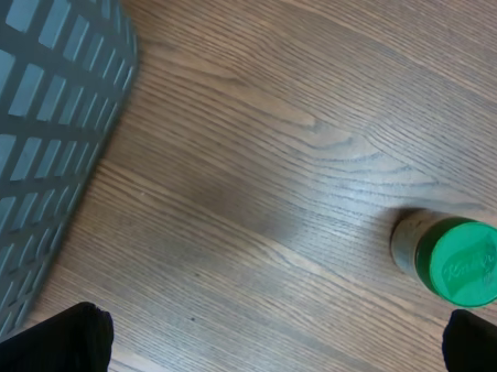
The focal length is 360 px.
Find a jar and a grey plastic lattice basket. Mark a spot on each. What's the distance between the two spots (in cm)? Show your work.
Jar: pixel (452, 251), depth ≈ 26.2 cm
Grey plastic lattice basket: pixel (28, 61), depth ≈ 16.6 cm
Difference across the image ≈ 26.7 cm
Depth difference = 26.2 - 16.6 = 9.6 cm
Distance = √(difference across the image² + depth difference²) = √(26.7² + 9.6²) = 28.4 cm
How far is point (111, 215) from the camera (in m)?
0.341
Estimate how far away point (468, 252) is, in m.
0.262
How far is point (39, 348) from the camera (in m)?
0.071
